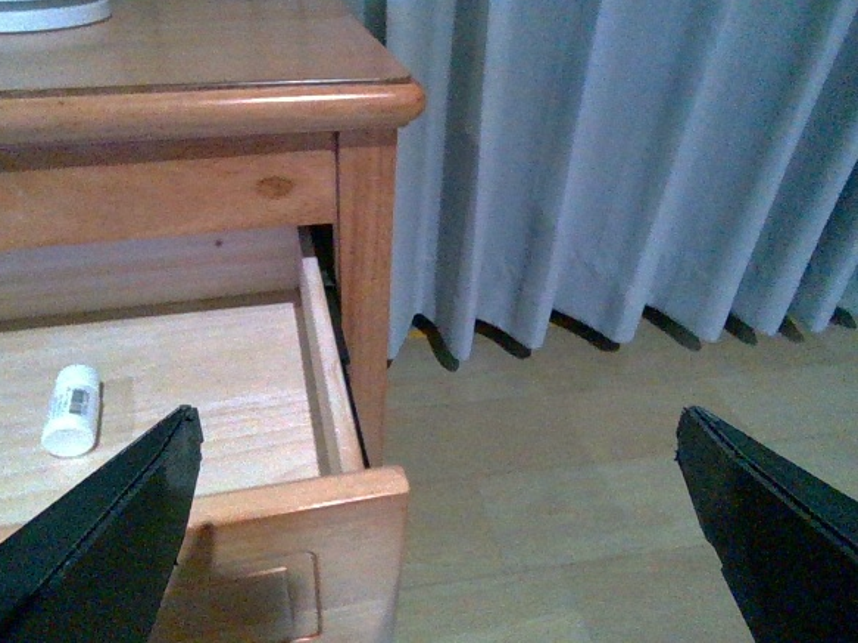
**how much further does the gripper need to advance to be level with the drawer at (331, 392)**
6.6in

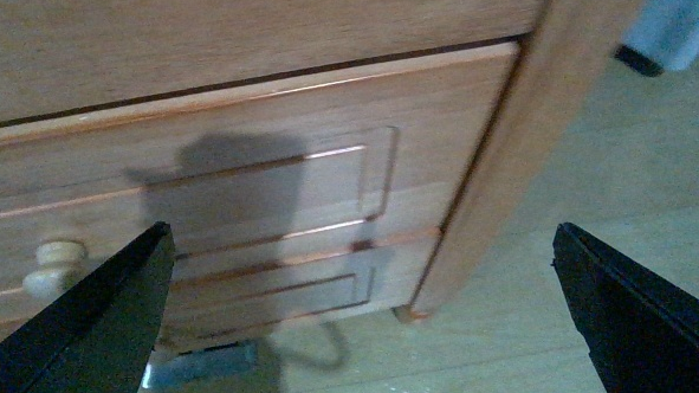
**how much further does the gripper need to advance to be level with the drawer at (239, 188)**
3.3in

